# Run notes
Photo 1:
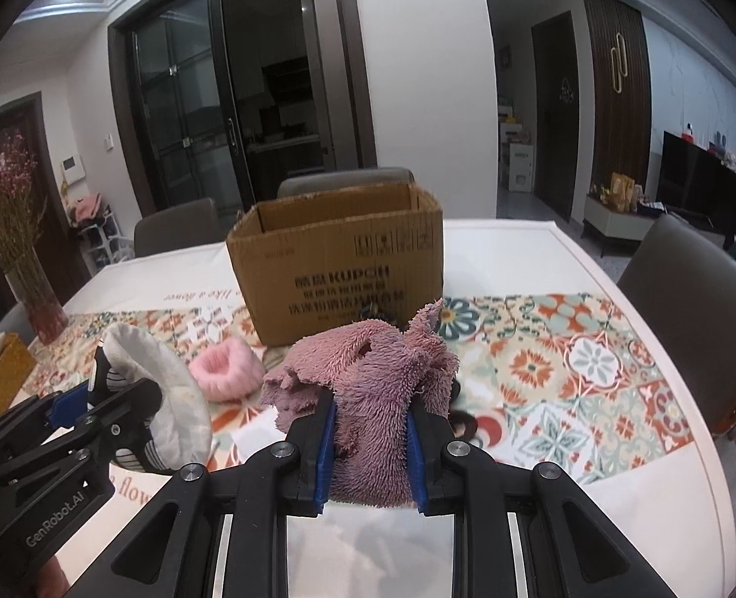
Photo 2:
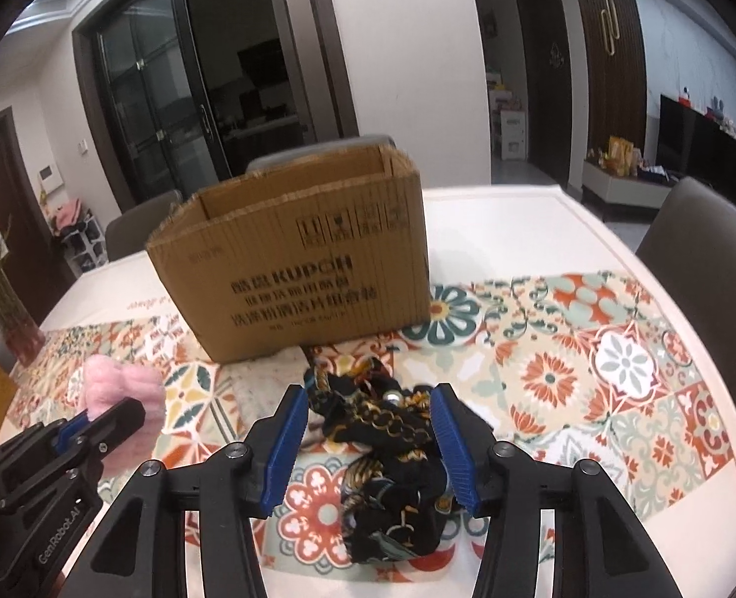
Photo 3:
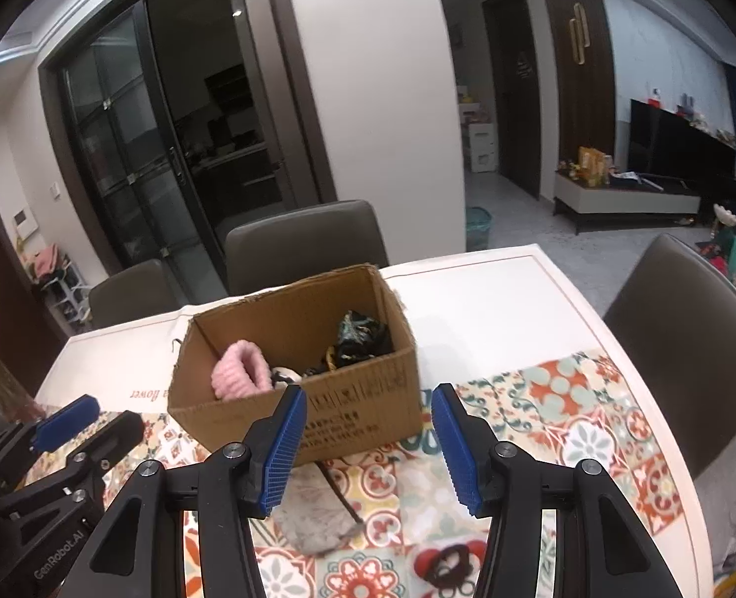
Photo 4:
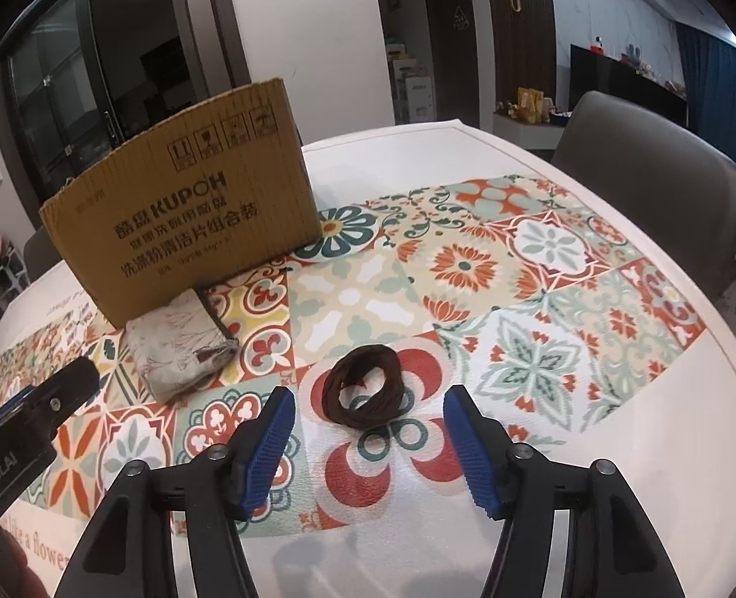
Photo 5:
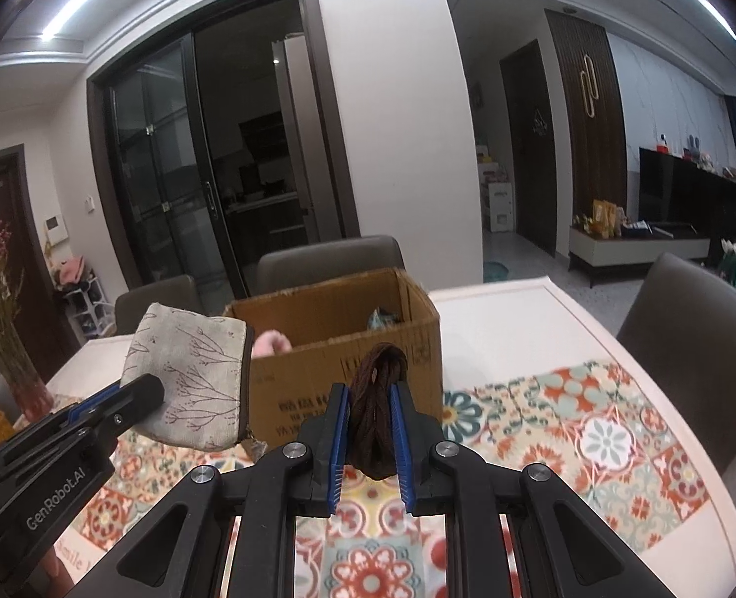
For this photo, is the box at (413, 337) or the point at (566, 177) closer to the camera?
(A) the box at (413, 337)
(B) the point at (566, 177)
A
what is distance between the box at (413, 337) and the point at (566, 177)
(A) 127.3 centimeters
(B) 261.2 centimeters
B
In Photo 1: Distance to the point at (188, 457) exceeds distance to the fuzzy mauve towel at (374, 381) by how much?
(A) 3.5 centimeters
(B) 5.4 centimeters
A
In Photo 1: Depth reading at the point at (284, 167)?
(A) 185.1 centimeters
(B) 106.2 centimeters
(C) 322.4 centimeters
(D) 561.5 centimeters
C
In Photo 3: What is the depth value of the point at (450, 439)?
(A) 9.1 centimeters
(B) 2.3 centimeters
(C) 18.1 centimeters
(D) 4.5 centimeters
A
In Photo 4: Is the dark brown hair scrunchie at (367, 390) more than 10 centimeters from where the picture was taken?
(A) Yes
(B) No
A
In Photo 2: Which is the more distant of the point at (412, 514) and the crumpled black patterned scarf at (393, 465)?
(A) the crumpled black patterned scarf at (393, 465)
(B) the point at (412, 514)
A
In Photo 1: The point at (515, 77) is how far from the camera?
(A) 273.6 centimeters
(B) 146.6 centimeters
A
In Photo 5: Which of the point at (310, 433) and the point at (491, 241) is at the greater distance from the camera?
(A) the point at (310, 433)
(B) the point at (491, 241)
B
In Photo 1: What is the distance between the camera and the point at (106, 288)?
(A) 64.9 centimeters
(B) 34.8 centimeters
A
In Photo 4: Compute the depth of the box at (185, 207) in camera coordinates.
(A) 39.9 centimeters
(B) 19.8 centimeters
B
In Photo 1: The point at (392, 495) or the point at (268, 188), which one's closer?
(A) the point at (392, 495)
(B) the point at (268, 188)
A
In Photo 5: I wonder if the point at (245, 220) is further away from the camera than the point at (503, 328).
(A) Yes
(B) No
A
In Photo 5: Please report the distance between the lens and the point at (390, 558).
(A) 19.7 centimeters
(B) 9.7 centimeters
A
